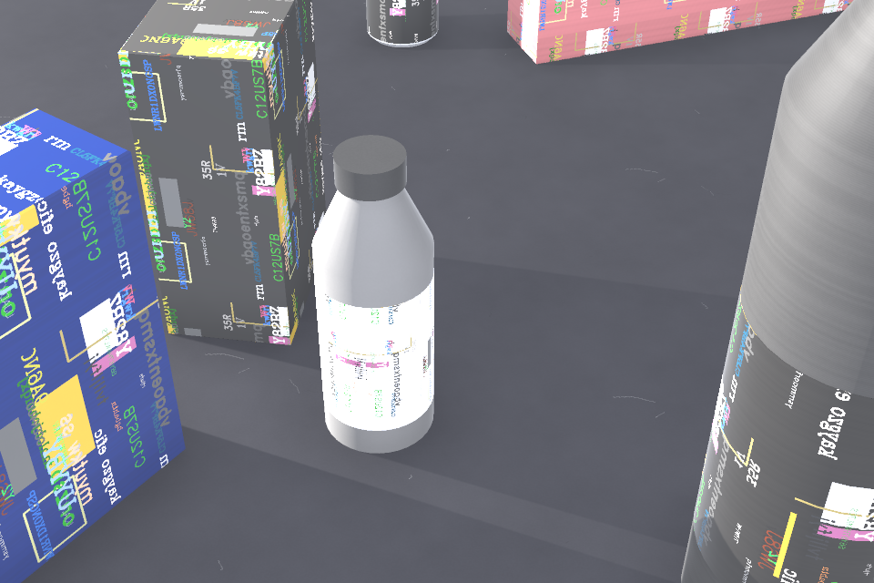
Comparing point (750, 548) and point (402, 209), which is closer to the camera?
point (750, 548)

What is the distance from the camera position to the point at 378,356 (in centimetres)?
52.1

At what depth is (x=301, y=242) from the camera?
24.48 inches

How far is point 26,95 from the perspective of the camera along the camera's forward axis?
32.30 inches

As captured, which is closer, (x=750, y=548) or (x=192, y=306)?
(x=750, y=548)

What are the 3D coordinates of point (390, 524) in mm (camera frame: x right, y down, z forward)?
(-21, 102, 526)

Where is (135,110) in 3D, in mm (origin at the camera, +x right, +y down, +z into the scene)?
(-137, -82, 541)

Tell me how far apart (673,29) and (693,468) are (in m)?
0.431

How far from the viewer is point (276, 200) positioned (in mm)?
561

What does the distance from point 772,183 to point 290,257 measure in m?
0.294

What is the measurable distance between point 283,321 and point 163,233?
0.244 ft

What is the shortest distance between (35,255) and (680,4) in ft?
1.881

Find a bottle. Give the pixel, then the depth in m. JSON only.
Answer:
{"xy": [375, 301], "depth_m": 0.502}

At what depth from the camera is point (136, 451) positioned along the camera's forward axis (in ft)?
1.740

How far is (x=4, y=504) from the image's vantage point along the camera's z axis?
0.474m

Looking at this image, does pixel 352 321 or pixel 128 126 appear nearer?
pixel 352 321

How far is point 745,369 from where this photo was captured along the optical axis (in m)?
0.401

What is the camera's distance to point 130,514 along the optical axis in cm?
53.0
